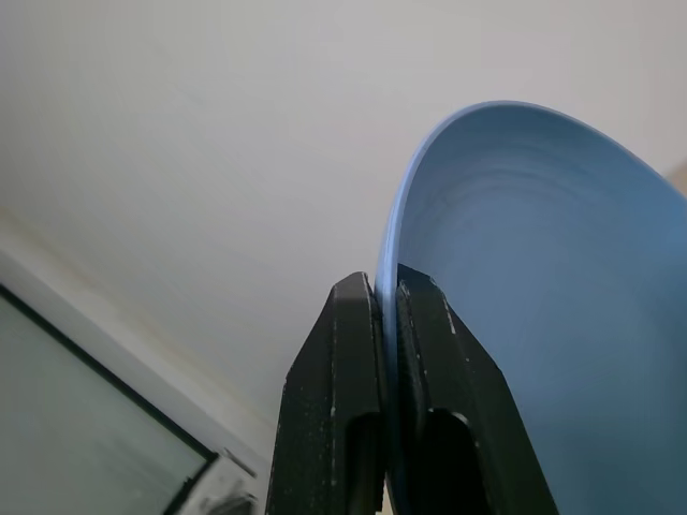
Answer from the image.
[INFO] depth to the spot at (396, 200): 9.6 cm
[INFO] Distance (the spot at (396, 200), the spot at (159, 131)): 87.0 cm
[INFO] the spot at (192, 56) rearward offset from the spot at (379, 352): 68.4 cm
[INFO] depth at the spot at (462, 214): 14.1 cm
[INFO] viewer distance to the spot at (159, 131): 84.7 cm
